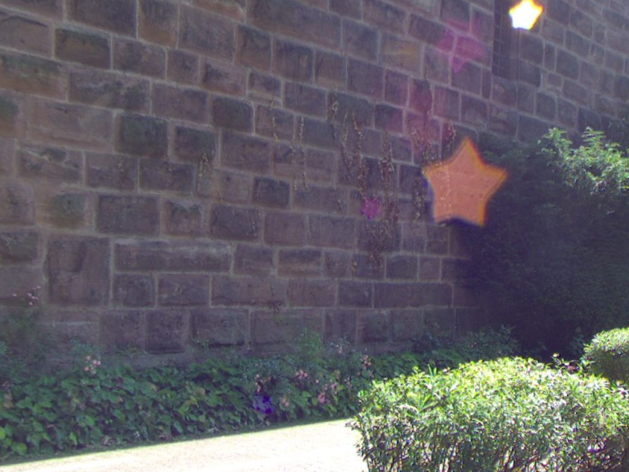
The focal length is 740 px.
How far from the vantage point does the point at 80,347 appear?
24.0 feet

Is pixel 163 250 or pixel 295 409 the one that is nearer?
pixel 295 409

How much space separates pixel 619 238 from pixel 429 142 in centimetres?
342

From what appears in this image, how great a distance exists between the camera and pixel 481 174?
445 inches

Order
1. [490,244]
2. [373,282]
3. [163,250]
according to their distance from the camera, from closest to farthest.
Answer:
[163,250]
[373,282]
[490,244]

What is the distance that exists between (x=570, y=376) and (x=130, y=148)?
5303mm

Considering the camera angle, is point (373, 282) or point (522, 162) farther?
point (522, 162)

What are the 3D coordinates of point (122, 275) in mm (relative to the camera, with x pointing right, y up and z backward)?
(-1985, -397, -7645)

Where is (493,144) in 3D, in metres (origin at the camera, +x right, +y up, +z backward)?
(2.77, 1.34, -11.56)

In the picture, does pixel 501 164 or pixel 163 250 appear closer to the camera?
pixel 163 250

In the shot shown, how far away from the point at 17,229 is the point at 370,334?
4836 millimetres

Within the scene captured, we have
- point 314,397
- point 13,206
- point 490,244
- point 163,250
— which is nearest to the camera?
point 13,206

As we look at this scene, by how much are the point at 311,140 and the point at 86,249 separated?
129 inches

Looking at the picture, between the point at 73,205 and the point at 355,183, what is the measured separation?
13.0 feet

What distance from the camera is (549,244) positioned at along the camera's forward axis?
1100 cm

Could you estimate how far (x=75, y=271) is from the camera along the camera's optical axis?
7.33 metres

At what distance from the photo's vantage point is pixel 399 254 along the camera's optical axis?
10.5 metres

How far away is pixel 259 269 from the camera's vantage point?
8.80 metres

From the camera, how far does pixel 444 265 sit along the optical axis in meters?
11.1

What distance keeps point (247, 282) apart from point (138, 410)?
8.89 feet

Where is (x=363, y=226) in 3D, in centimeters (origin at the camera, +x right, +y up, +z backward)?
(66, 12, -997)

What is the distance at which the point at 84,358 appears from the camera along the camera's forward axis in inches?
289

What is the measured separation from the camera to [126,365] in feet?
25.0
